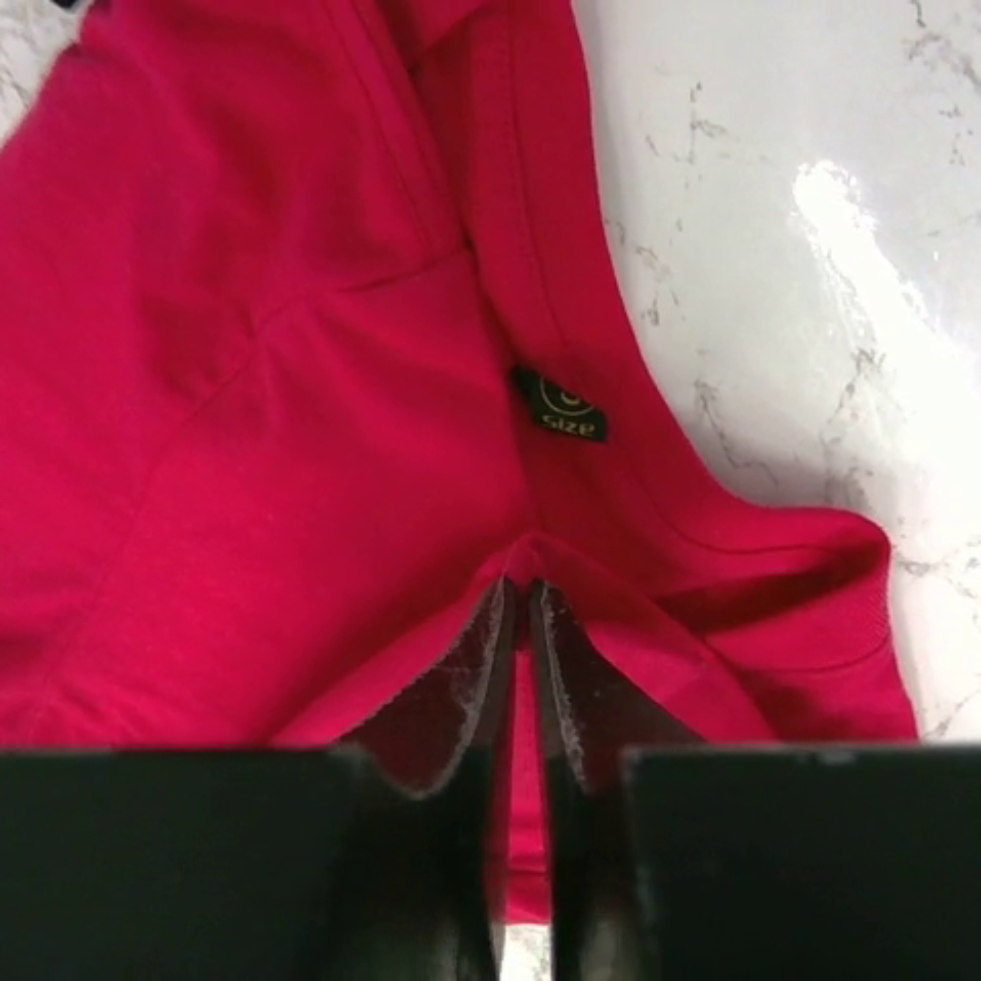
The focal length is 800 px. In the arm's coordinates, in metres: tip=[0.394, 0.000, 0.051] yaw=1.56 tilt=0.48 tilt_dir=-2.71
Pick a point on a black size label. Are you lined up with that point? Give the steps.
Black size label: pixel (558, 408)
Where the gripper would land: (538, 564)
Gap right in the picture: about 0.002 m
Gap up in the picture: about 0.028 m
Picture right, in the arm's axes = (cos(yaw), sin(yaw)) = (cos(1.56), sin(1.56)) = (0.011, 1.000)
Picture up, in the arm's axes = (-sin(yaw), cos(yaw)) = (-1.000, 0.011)
Move = gap right * picture right + gap up * picture up = 0.002 * (0.011, 1.000) + 0.028 * (-1.000, 0.011) = (-0.028, 0.002) m
New position = tip + move = (0.394, 0.000) + (-0.028, 0.002) = (0.366, 0.002) m
Distance to move = sqrt((-0.028)^2 + 0.002^2) = 0.028 m
Lined up (within 0.02 m)? 0.028 >= 0.02, so no
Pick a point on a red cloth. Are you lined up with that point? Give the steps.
Red cloth: pixel (216, 457)
Where the gripper would land: (538, 564)
Gap right in the picture: about -0.079 m
Gap up in the picture: about 0.011 m
Picture right, in the arm's axes = (cos(yaw), sin(yaw)) = (cos(1.56), sin(1.56)) = (0.011, 1.000)
Picture up, in the arm's axes = (-sin(yaw), cos(yaw)) = (-1.000, 0.011)
Move = gap right * picture right + gap up * picture up = -0.079 * (0.011, 1.000) + 0.011 * (-1.000, 0.011) = (-0.012, -0.079) m
New position = tip + move = (0.394, 0.000) + (-0.012, -0.079) = (0.382, -0.079) m
Distance to move = sqrt((-0.012)^2 + (-0.079)^2) = 0.080 m
Lined up (within 0.02 m)? 0.080 >= 0.02, so no
